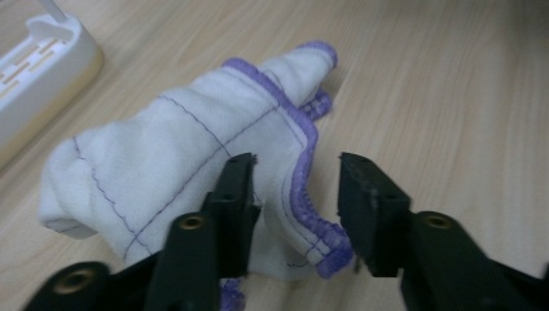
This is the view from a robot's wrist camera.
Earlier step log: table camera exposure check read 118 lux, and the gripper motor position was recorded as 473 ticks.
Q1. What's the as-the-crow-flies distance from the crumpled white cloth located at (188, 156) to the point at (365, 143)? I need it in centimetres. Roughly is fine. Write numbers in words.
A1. Nine centimetres.

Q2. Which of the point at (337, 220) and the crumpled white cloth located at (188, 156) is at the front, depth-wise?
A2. The crumpled white cloth located at (188, 156).

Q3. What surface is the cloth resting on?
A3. The cloth is resting on a light wood-grain surface.

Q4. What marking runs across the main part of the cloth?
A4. Thin dark stitched lines

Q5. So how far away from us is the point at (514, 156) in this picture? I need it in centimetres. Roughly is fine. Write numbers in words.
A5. Fourteen centimetres.

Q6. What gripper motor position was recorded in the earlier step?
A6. The recorded gripper motor position was 473 ticks.

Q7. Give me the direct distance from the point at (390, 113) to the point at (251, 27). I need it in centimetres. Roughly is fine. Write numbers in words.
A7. Twelve centimetres.

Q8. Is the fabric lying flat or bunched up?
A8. The fabric is bunched up into an uneven, folded heap.

